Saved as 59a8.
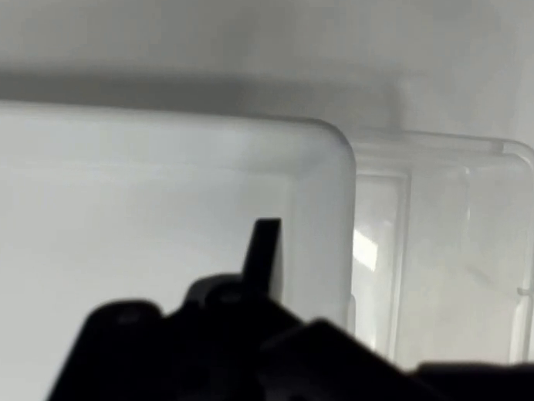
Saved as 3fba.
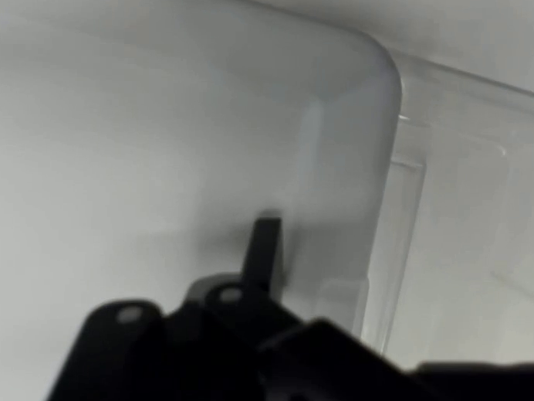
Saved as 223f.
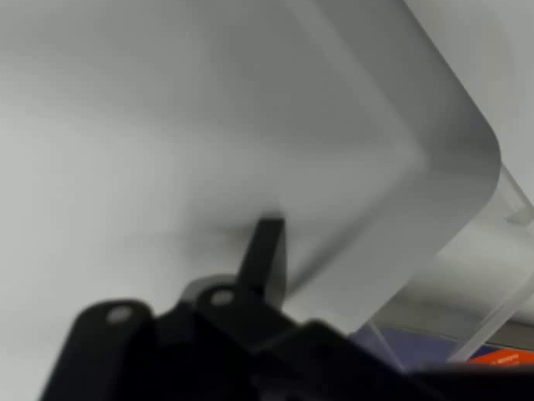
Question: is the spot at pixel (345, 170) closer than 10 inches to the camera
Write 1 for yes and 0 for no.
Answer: 1

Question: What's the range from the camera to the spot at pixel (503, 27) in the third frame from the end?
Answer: 13.4 inches

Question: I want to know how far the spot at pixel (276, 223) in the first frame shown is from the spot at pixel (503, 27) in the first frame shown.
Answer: 10.5 inches

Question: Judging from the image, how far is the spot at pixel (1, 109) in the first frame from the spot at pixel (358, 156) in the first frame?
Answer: 8.1 inches

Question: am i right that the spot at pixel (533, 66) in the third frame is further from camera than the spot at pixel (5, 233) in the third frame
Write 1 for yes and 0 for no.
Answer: 1

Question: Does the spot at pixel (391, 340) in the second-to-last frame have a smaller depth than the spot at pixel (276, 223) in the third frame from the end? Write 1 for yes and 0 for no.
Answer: 0

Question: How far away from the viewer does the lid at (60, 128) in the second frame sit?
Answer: 6.2 inches

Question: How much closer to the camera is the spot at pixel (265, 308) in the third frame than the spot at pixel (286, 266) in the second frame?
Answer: 2.0 inches

